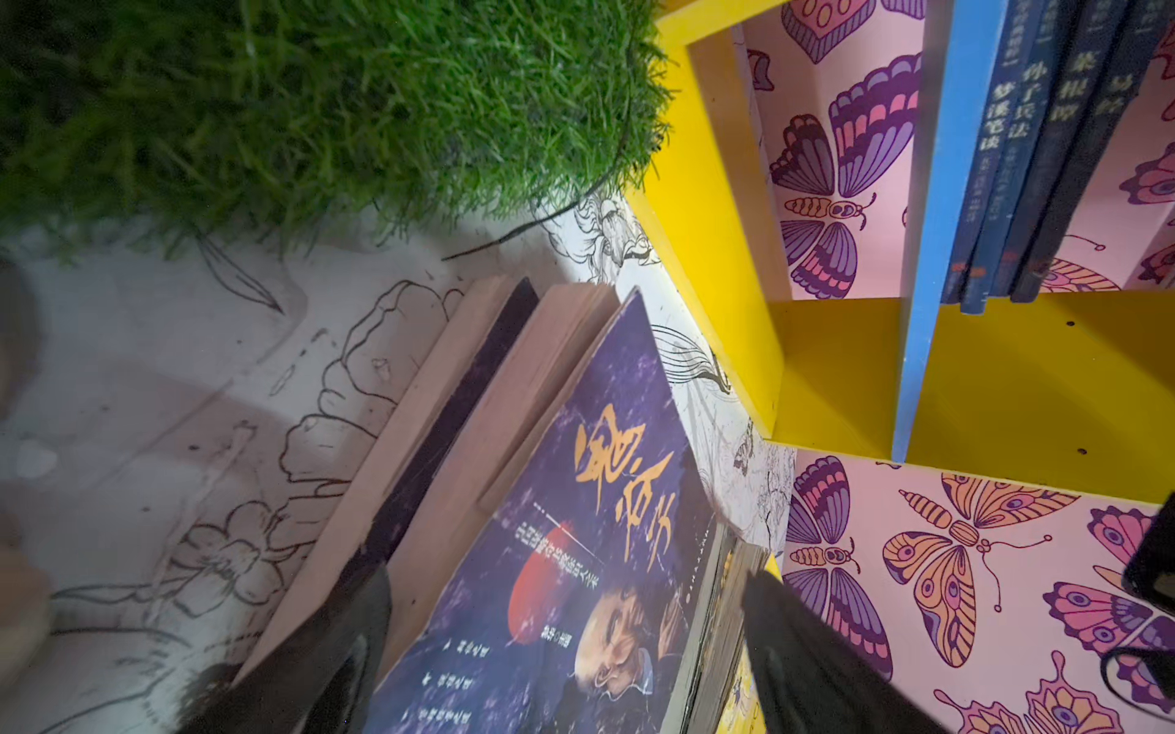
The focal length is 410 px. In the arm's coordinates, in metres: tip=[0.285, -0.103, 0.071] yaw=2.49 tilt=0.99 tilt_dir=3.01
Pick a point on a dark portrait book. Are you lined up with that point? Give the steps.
Dark portrait book: pixel (548, 646)
Spot straight below the gripper: (486, 562)
Error right in the picture ≈ 0.037 m
Error up in the picture ≈ -0.046 m
Picture right, in the arm's axes = (cos(yaw), sin(yaw)) = (cos(2.49), sin(2.49)) = (-0.795, 0.606)
Picture up, in the arm's axes = (-sin(yaw), cos(yaw)) = (-0.606, -0.795)
Move = error right × picture right + error up × picture up = 0.037 × (-0.795, 0.606) + (-0.046) × (-0.606, -0.795) = (-0.002, 0.059) m
Goal = tip + move = (0.285, -0.103) + (-0.002, 0.059) = (0.283, -0.044) m
Length of the move = √((-0.002)² + 0.059²) = 0.059 m
Lined up (within 0.02 m)? 0.059 ≥ 0.02, so no
